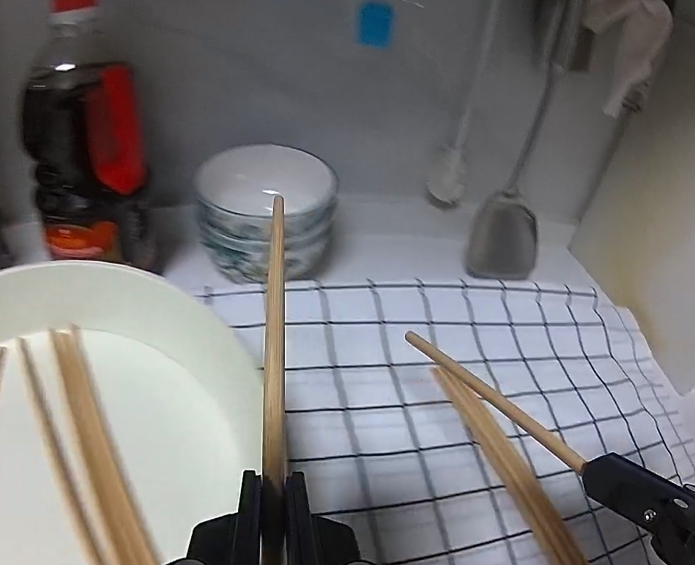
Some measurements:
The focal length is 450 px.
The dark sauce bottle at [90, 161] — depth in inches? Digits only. 11.1
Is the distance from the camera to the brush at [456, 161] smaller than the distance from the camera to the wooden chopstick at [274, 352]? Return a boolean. false
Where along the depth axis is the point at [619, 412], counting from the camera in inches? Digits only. 14.8
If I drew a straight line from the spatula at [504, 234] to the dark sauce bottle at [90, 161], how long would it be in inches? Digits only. 15.1
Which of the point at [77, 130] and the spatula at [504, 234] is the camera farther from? spatula at [504, 234]
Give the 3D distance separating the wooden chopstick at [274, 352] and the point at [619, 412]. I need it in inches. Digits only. 15.1
